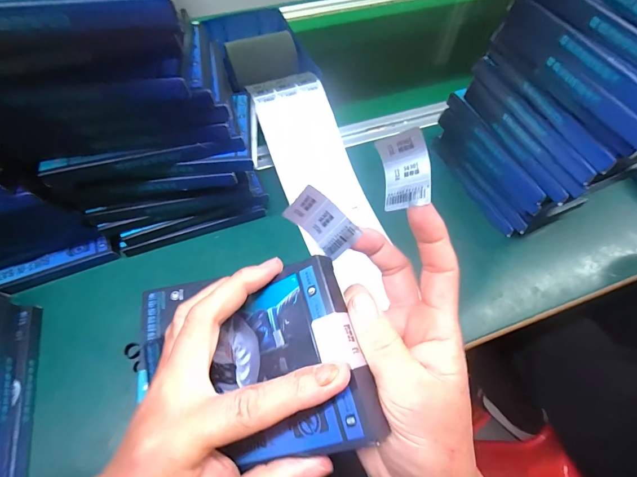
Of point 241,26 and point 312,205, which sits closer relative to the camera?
point 312,205

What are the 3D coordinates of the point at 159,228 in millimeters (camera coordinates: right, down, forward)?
(-177, -11, 369)

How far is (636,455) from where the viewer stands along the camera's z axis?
437 mm

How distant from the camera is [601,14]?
241mm

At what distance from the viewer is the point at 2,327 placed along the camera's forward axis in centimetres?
30.3

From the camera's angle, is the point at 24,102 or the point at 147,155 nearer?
the point at 24,102

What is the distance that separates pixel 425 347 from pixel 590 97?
0.816ft

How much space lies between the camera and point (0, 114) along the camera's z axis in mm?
230

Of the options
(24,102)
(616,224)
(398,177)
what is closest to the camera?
(398,177)

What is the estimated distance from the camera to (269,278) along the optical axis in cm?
19.3

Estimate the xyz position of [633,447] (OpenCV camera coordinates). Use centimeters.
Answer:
(42.0, 27.9, 44.2)

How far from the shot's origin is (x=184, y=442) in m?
0.142

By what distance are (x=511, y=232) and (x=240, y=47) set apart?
0.444 m

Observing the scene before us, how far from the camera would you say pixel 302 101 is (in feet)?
1.420

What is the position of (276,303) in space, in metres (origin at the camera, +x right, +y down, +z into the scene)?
(-0.024, 0.038, 0.192)

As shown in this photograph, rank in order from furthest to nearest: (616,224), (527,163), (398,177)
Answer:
1. (616,224)
2. (527,163)
3. (398,177)

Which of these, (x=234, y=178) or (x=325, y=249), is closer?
(x=325, y=249)

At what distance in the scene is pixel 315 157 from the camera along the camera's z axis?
0.432 metres

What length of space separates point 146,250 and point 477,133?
0.407 meters

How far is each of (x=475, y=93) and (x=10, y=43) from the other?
0.398 meters

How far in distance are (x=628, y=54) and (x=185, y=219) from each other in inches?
16.11

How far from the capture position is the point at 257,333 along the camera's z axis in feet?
0.639

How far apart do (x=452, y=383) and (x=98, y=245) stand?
0.376 meters
